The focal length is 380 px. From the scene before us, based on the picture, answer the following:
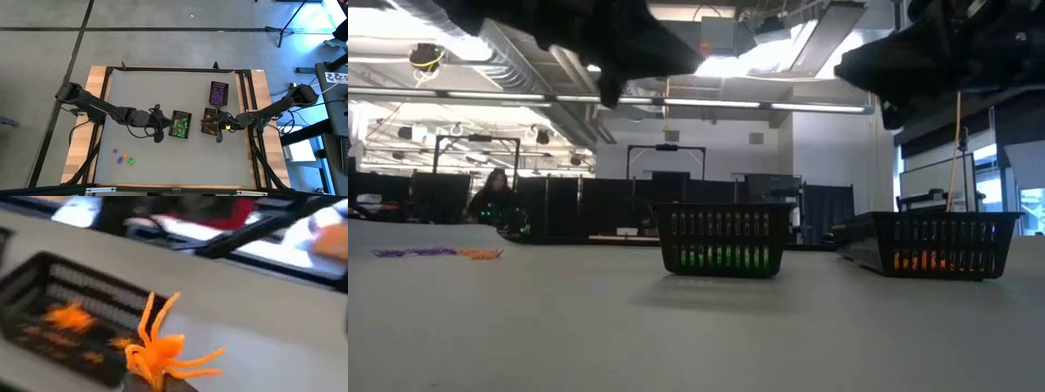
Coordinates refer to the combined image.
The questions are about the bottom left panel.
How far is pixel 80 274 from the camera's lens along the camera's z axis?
39.7cm

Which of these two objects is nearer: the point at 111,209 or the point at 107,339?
the point at 107,339

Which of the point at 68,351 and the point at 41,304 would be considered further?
the point at 41,304

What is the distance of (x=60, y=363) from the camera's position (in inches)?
13.29

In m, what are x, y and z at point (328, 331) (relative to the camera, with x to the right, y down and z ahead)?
(0.199, 0.052, 0.537)

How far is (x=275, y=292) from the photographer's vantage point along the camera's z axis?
57.6cm

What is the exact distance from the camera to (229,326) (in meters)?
0.482

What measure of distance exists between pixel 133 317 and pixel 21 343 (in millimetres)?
121

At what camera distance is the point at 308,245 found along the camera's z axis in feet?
9.906

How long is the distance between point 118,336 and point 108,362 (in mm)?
81

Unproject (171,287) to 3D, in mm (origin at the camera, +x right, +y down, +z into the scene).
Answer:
(-6, -8, 514)

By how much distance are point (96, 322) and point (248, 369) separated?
172 mm

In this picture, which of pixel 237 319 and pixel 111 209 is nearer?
pixel 237 319

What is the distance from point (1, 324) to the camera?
0.328 metres

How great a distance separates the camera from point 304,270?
2.056 feet

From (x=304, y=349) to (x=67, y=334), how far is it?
304mm

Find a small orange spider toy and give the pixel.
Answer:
(163,350)

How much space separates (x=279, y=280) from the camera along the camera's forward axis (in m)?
0.604
